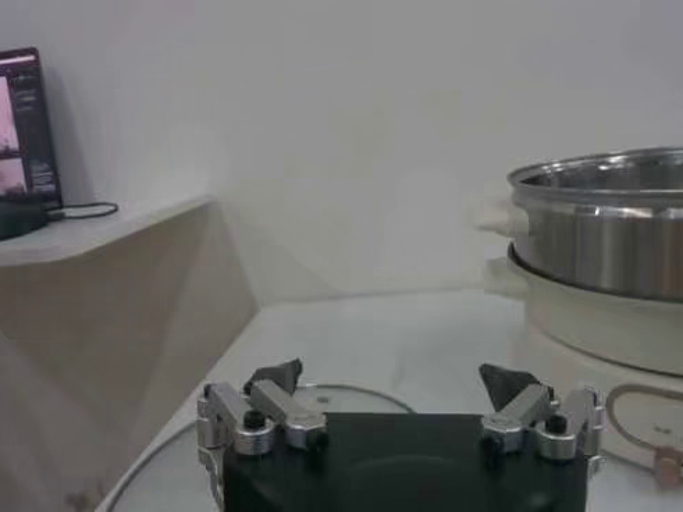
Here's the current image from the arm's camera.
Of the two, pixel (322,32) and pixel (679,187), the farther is pixel (322,32).
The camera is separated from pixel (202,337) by 88.3 centimeters.
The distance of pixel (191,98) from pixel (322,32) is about 23.8 centimeters.
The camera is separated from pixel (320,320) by 72.2 centimeters.
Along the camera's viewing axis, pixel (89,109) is 79.6 centimeters out.
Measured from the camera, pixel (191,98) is 76.0 centimeters away.
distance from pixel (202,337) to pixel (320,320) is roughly 28.5 centimeters
